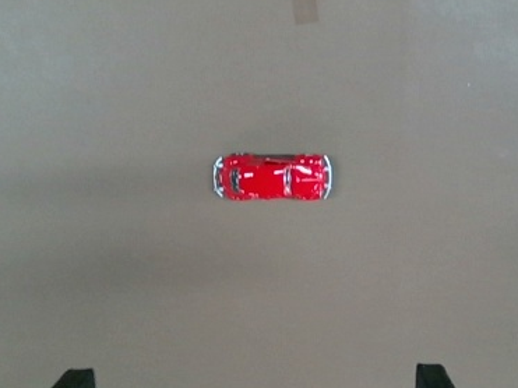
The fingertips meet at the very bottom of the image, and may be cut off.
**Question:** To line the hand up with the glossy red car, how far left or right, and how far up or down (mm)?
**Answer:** left: 39 and up: 26

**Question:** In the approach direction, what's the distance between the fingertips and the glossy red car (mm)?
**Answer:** 371

